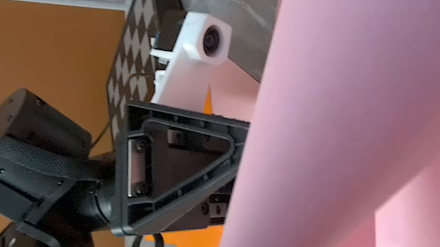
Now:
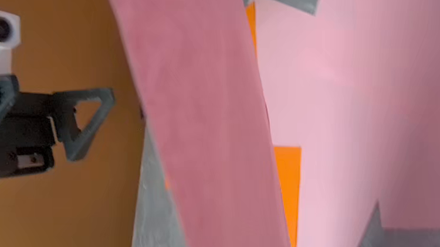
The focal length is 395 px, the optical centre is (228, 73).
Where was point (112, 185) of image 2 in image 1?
hidden
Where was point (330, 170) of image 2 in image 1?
out of view
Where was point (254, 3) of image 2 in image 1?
hidden
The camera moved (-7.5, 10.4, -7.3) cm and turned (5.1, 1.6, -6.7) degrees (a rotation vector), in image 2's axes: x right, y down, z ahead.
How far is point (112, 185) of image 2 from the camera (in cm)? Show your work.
Match in image 1: hidden, so can't triangulate
Depth by eye ≈ 85.7 cm
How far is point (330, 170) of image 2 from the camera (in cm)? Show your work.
Match in image 1: out of view, so can't triangulate
Depth by eye ≈ 37.7 cm
